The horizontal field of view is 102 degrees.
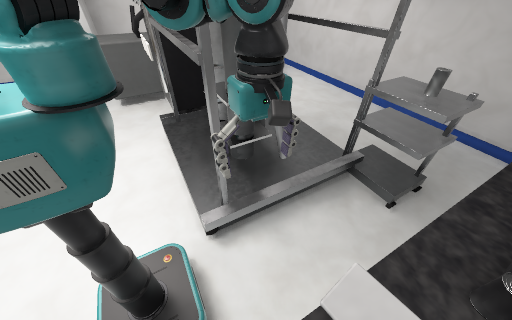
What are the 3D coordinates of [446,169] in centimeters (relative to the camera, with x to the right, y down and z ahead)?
(207.3, 10.3, 226.9)

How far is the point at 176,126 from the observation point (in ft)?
8.593

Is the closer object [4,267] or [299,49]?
[4,267]

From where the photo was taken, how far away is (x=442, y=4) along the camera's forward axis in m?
2.453

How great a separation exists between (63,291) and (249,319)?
46.84 inches

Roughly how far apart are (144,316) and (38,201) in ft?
2.874

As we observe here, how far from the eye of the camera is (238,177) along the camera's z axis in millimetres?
1943

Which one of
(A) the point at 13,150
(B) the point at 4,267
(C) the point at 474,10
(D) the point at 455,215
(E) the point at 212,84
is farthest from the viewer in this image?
(C) the point at 474,10

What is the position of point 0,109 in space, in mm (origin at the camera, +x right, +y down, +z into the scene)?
(-454, -90, 371)

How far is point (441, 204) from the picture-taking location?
1900 mm

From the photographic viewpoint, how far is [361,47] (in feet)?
11.330

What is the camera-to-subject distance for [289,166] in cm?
207.2

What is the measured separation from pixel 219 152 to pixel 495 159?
352.0 centimetres

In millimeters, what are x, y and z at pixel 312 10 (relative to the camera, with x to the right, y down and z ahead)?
(1106, -2928, 4083)

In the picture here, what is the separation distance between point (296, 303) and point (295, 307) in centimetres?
2.3

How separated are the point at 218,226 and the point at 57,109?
1.309 meters

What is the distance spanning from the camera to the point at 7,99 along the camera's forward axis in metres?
0.402

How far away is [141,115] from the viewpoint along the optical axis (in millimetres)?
3089

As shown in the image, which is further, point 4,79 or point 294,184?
point 4,79

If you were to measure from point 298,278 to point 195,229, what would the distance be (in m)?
0.849

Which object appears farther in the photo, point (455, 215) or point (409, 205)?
point (409, 205)

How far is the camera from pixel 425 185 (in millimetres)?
2080

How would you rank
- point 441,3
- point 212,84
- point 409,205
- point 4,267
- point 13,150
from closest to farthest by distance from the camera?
point 13,150 → point 212,84 → point 4,267 → point 409,205 → point 441,3
